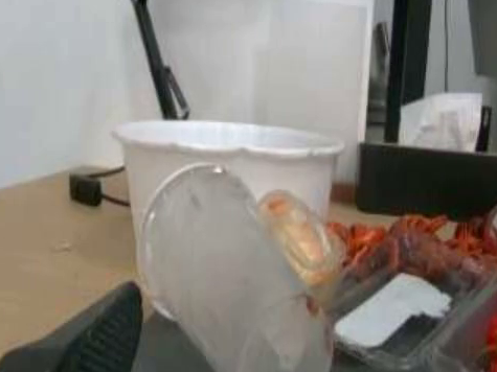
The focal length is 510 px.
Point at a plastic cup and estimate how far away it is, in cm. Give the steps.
Location: (218, 271)
Edge pixels: (182, 328), (289, 264)
Size in pixels = sqrt((289 - 182)**2 + (328 - 264)**2) = 125 px
Physical size ~ 6.8 cm
Depth = focal length * physical size / size in pixels = 510 * 6.8 / 125 = 27.7 cm
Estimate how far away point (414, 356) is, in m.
0.283
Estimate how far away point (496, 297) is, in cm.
37.0
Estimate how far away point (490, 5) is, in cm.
134.5
